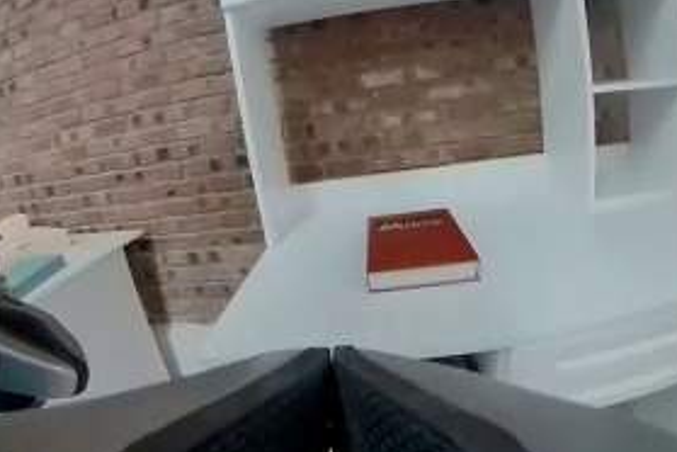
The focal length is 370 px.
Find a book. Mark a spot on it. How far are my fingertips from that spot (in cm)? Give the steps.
Where the fingertips would meet: pixel (309, 349), depth ≈ 10.7 cm
Book: pixel (425, 251), depth ≈ 58.3 cm
Forward = object depth - fingertip depth = 58.3 - 10.7 = 47.6 cm
Right of the fingertips ≈ 16.0 cm
Down from the fingertips ≈ 6.9 cm
Total distance = sqrt(forward^2 + right^2 + down^2) = sqrt(47.6^2 + 16.0^2 + 6.9^2) = 50.7 cm
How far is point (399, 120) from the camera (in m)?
1.00
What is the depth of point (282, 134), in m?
1.04
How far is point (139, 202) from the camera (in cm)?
114.7
